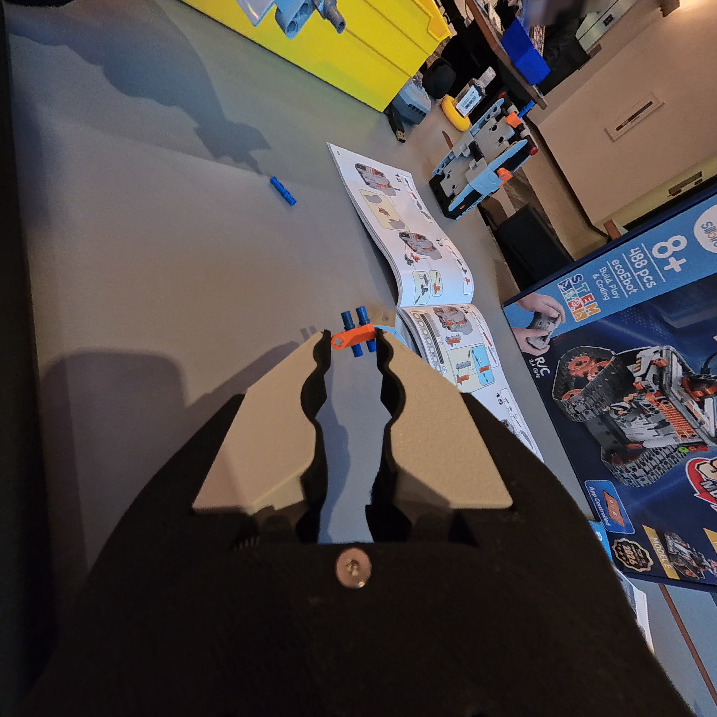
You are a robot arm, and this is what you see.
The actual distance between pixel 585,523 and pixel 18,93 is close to 28.4cm.
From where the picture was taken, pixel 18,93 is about 14.9cm away.
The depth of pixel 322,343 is 12.2cm.
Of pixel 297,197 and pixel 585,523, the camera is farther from pixel 297,197.
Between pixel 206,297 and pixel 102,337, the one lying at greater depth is pixel 206,297.
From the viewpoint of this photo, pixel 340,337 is 14.8cm away.
